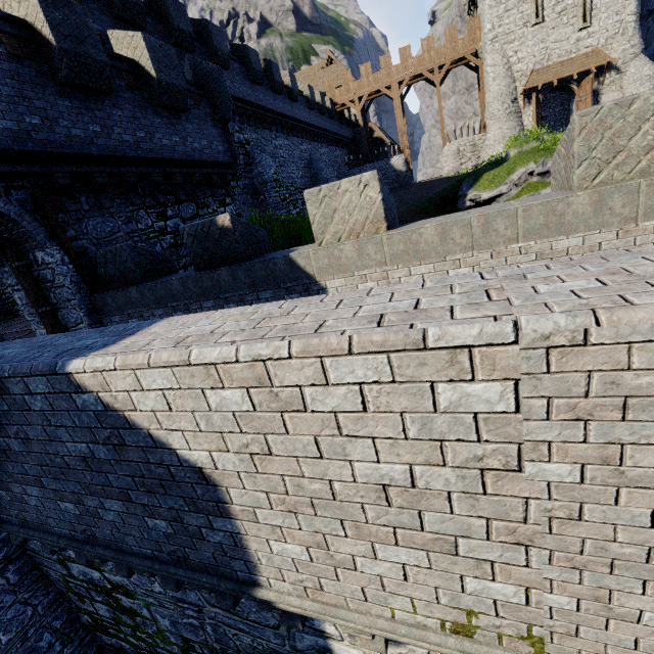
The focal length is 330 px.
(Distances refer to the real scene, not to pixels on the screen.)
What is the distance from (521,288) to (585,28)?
37.3 m

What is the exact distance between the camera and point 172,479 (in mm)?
2877

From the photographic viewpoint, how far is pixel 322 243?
6031 mm

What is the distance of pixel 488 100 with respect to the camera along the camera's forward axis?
28625 mm

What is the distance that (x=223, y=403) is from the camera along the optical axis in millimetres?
2252

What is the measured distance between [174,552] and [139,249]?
681cm

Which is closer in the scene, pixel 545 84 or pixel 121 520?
pixel 121 520

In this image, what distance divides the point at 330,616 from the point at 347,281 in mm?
4525

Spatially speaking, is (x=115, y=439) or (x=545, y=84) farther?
(x=545, y=84)

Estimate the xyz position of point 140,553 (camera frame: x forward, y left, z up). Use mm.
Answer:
(3752, 2140, -2597)

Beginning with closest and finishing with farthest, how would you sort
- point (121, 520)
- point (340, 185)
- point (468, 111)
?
point (121, 520), point (340, 185), point (468, 111)

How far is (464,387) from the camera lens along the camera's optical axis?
1624mm

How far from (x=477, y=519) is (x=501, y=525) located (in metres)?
0.13

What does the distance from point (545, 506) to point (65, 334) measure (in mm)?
4945

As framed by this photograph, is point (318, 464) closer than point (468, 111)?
Yes

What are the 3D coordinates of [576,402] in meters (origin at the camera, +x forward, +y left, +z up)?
(1.47, -1.13, -0.34)

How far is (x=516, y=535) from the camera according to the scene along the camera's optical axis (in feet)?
6.20

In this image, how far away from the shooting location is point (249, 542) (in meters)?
2.87

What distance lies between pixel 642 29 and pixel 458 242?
61228 mm

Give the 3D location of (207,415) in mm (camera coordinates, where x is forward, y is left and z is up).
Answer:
(2359, 859, -638)

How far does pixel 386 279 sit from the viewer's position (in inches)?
222

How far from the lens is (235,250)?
264 inches

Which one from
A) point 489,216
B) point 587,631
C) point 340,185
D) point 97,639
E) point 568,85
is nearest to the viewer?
point 587,631
